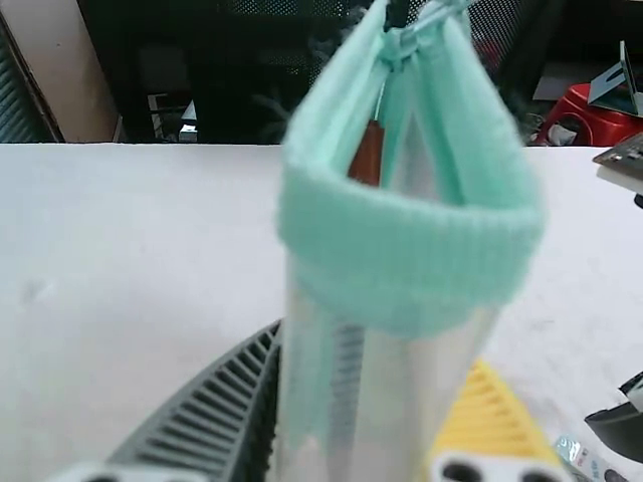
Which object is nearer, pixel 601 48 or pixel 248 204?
pixel 248 204

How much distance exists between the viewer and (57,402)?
0.846 feet

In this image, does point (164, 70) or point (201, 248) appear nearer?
point (201, 248)

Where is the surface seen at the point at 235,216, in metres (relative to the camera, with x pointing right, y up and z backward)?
(-0.076, 0.023, -0.398)

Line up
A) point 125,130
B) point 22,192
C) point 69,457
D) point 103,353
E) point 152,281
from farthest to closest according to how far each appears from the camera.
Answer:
point 125,130 > point 22,192 > point 152,281 > point 103,353 > point 69,457

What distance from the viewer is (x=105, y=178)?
42.7 cm

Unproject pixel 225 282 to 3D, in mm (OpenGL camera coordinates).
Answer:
(-71, -30, -336)

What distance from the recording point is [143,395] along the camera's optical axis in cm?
26.4

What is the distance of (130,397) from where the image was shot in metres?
0.263

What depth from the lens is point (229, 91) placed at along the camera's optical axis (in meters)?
0.612

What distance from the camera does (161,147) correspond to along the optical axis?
0.477 metres

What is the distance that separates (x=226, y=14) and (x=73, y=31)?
832 millimetres

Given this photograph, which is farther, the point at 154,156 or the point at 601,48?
the point at 601,48

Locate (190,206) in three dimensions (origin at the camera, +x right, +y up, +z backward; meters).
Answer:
(-0.117, 0.032, -0.403)

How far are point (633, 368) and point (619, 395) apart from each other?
2.9cm

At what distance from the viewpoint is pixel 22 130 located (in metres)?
0.945

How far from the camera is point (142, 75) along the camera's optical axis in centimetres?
156.4

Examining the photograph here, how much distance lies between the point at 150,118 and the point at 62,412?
61.41 inches

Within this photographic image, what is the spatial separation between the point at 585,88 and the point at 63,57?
161.8cm

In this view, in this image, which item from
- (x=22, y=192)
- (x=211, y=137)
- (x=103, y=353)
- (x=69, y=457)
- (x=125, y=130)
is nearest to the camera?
(x=69, y=457)

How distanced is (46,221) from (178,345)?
179 mm

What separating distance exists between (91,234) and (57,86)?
2.694 ft

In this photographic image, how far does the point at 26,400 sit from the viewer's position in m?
0.257
